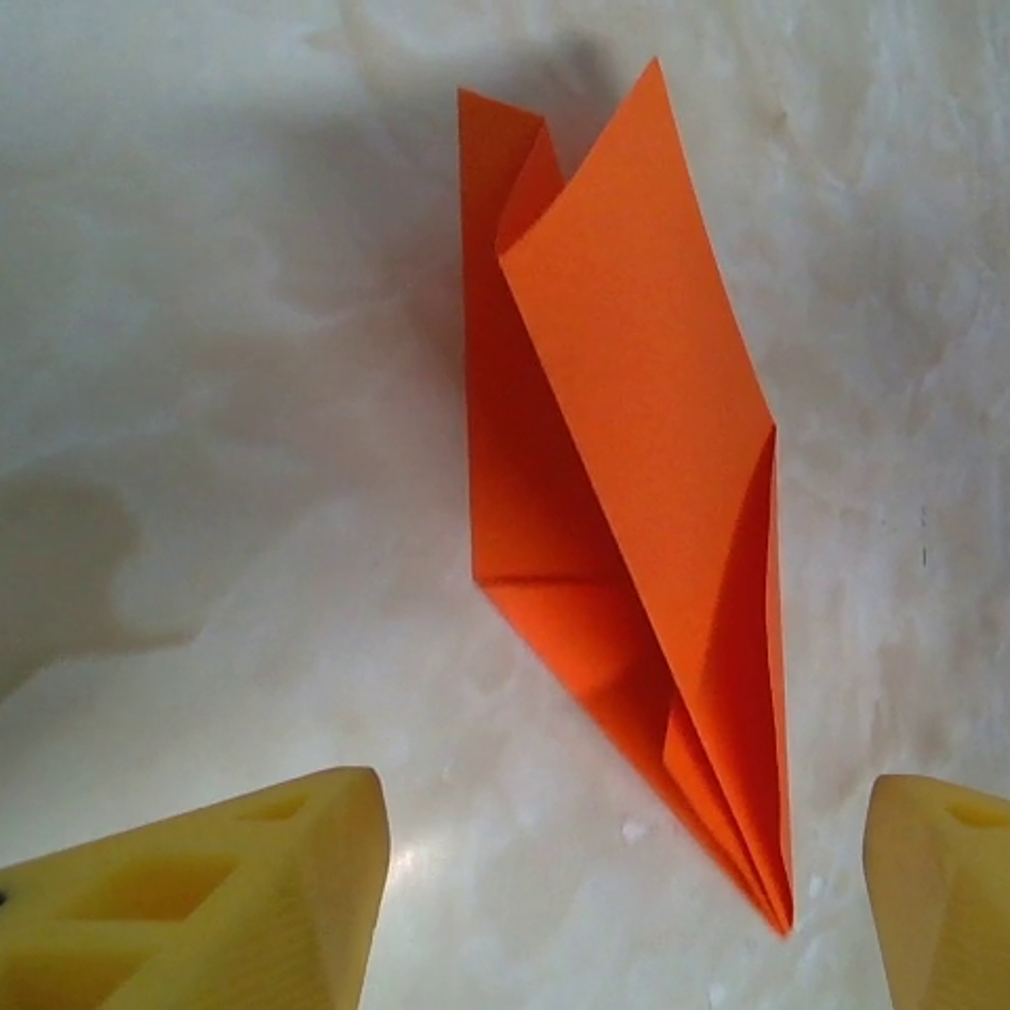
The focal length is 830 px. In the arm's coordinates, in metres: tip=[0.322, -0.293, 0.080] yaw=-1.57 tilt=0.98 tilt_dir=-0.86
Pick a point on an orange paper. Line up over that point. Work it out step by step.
Orange paper: at (621, 426)
Spot straight below the gripper: (349, 751)
Offset right in the image: about 0.026 m
Offset up in the image: about 0.053 m
Image right, in the arm's axes = (cos(yaw), sin(yaw)) = (cos(-1.57), sin(-1.57)) = (0.001, -1.000)
Image up, in the arm's axes = (-sin(yaw), cos(yaw)) = (1.000, 0.001)
Move = offset right * image right + offset up * image up = 0.026 * (0.001, -1.000) + 0.053 * (1.000, 0.001) = (0.053, -0.026) m
Goal = tip + move = (0.322, -0.293) + (0.053, -0.026) = (0.375, -0.319) m
Distance to move = sqrt(0.053^2 + (-0.026)^2) = 0.059 m
Lined up before moving (within 0.02 m)? 0.059 >= 0.02, so no
